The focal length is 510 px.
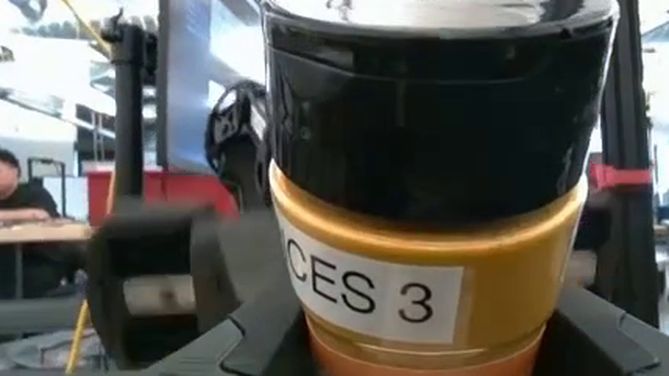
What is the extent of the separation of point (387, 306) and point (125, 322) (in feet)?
0.484

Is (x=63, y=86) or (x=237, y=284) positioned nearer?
(x=237, y=284)

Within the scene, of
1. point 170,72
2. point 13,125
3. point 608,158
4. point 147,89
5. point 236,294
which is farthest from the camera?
point 13,125

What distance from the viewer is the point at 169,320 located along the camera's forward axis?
18.3 centimetres

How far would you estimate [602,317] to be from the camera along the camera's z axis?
0.231 ft

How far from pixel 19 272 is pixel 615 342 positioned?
2950mm

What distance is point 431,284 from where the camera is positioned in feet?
0.188

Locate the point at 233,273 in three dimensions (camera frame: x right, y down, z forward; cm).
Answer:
(-3.0, 2.6, 15.5)

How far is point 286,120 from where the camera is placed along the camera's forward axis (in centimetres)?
5.8

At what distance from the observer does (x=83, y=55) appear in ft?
15.890

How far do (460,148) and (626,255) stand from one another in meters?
0.502

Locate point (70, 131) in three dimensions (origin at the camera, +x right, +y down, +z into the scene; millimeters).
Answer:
(-2404, -513, 4778)

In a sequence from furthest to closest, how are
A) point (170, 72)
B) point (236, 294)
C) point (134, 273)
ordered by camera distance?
point (170, 72) > point (134, 273) > point (236, 294)

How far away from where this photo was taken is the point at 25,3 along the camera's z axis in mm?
4476

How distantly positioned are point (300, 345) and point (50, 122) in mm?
5345

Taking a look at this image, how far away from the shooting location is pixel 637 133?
47.6 centimetres

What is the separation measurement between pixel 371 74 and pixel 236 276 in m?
0.117

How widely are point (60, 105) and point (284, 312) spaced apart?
17.602ft

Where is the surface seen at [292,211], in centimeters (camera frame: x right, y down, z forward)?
(-0.5, 0.3, 6.1)

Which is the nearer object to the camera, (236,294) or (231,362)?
(231,362)

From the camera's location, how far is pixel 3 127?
4.610 m

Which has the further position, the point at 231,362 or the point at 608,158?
the point at 608,158

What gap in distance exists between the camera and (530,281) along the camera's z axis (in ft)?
0.195
